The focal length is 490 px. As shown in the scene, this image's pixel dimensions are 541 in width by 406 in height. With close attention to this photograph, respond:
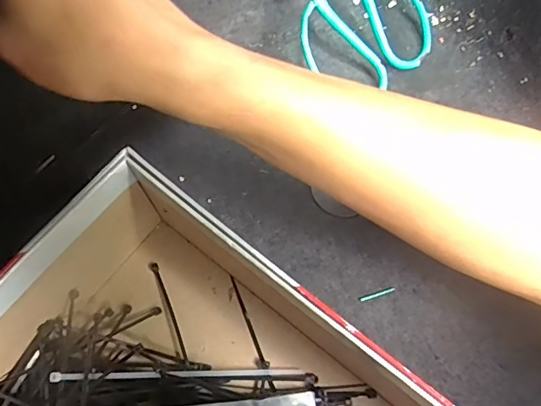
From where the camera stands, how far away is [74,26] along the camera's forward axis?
0.619 ft

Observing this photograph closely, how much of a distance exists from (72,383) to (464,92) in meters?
0.343

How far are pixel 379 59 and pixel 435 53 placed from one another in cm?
5.1

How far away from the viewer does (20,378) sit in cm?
28.3

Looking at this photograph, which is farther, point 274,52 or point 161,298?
point 274,52

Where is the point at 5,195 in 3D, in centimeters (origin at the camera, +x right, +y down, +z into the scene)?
(-18.2, -0.5, 33.6)

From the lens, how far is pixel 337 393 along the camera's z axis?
29.7 cm

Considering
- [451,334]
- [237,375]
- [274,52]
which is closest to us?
[237,375]

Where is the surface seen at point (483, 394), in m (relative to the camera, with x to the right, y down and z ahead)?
(0.137, 0.123, 0.314)

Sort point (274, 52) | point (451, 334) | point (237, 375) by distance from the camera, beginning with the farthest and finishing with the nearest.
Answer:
point (274, 52)
point (451, 334)
point (237, 375)

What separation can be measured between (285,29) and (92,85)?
0.241 metres

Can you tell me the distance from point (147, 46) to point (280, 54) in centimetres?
22.0

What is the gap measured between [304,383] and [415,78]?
0.806 feet

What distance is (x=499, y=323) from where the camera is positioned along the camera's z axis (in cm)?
33.1

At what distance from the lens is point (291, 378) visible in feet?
0.986

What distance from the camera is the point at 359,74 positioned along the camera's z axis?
0.394 m

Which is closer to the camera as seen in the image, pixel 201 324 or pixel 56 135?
pixel 201 324

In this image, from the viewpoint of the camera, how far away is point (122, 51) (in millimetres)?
191

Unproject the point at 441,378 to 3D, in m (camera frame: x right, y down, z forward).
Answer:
(0.111, 0.113, 0.316)

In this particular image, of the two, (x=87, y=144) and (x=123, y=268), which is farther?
(x=87, y=144)

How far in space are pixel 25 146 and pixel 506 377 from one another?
0.356 metres

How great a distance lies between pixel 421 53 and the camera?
0.389 m

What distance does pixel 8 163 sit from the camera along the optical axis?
33.3cm
